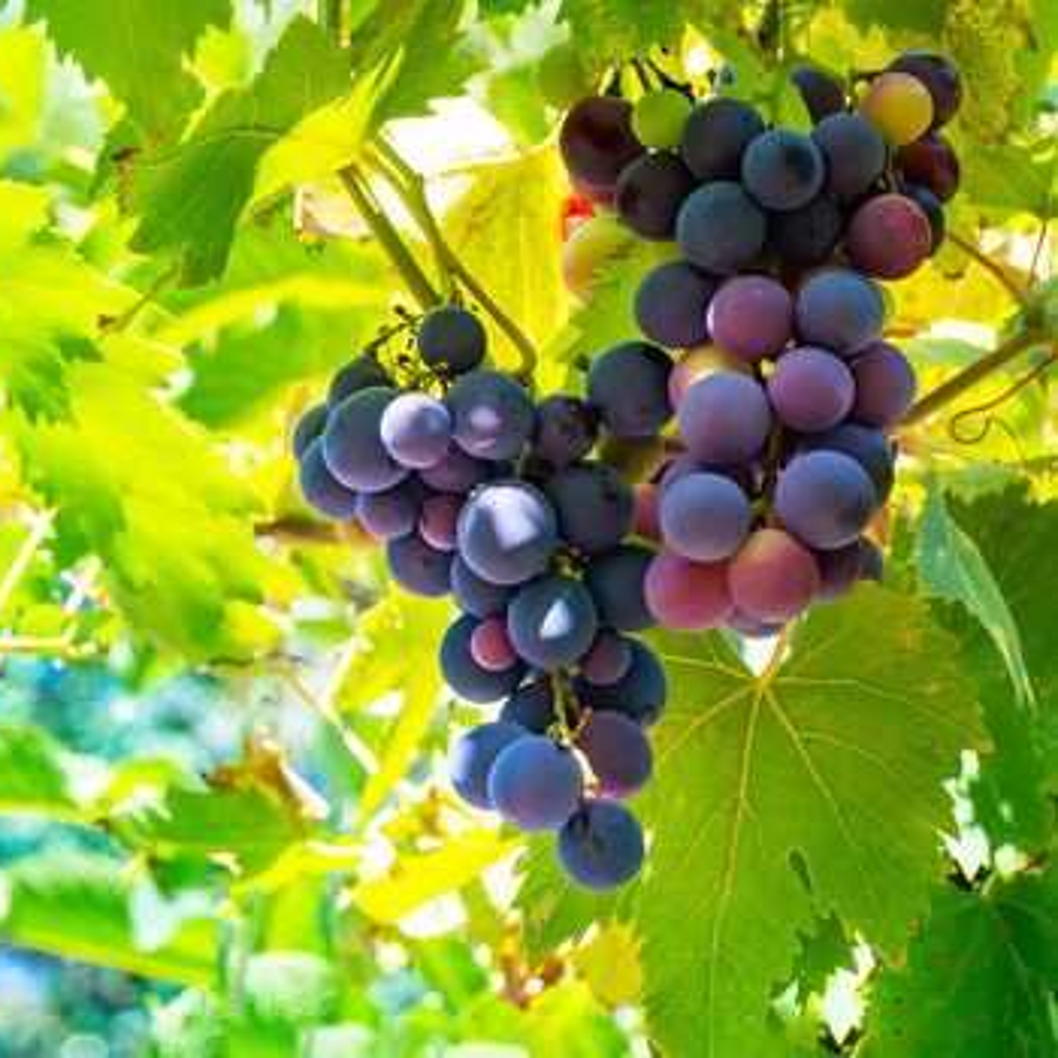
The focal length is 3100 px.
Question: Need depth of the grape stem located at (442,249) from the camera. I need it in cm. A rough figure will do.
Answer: 60 centimetres

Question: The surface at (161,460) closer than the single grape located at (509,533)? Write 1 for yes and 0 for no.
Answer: 0

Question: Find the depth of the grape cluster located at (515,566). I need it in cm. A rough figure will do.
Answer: 53 centimetres

